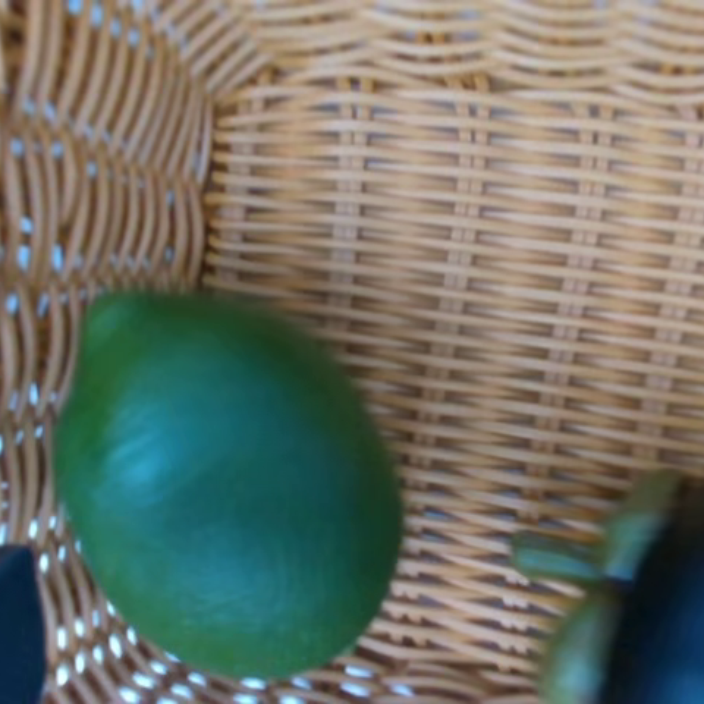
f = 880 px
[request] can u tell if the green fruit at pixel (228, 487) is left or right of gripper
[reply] left
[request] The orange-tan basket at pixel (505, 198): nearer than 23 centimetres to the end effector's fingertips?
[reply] Yep.
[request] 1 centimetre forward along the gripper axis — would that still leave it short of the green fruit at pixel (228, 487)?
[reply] Yep.
